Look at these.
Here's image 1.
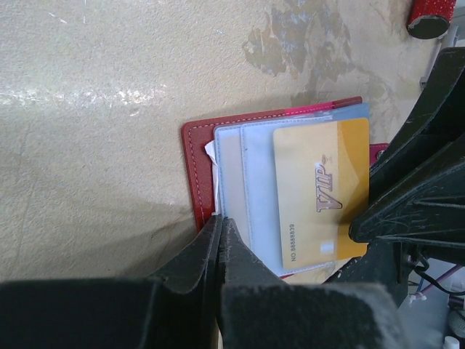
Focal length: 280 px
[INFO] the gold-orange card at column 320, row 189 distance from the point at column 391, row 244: 24.8cm.
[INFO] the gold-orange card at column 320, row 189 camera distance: 15.6cm.
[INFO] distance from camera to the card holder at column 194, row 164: 13.7cm.
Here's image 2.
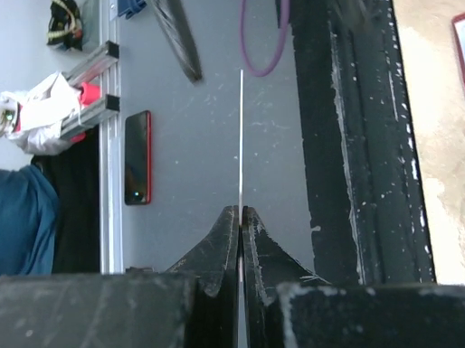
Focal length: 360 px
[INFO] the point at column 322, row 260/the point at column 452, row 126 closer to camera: The point at column 452, row 126.
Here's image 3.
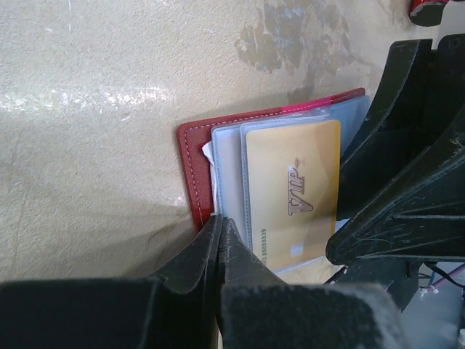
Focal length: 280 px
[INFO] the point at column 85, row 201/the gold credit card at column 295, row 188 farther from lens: The gold credit card at column 295, row 188.
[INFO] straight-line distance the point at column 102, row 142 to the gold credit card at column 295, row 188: 9.8cm.
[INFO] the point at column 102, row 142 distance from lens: 11.3cm.
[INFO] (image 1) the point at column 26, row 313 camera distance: 3.0cm.
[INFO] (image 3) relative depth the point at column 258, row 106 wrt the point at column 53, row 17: 7.0cm.
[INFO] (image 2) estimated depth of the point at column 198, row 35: 51.8cm.
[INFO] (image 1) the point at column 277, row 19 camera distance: 17.1cm.
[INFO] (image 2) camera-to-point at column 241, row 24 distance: 45.3cm.
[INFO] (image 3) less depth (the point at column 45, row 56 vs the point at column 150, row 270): The point at column 45, row 56.
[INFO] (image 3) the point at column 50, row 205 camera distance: 10.3cm.
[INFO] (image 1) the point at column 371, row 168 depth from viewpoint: 16.6cm.
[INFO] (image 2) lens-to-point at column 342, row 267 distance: 34.0cm.
